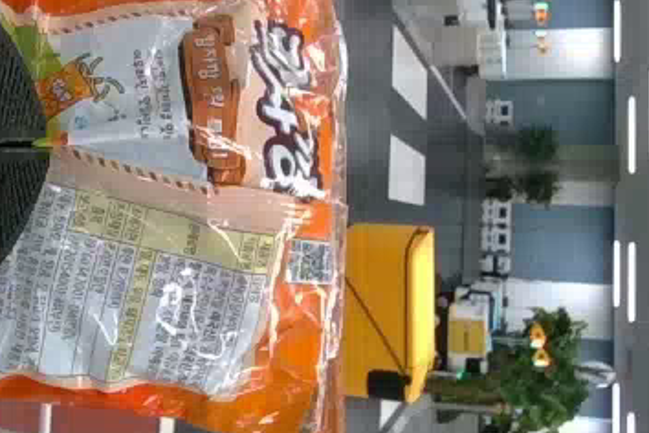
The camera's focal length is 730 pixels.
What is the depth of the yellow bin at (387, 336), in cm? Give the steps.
True span ≈ 74.5 cm
Edge pixels: (388, 224), (388, 397)
Span in the image = 397 - 224 = 173 px
Depth = focal length * true span / span in the image = 730 * 74.5 / 173 = 314.4 cm
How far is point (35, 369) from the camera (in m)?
0.181
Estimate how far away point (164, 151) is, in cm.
18.4
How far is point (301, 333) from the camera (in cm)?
19.9
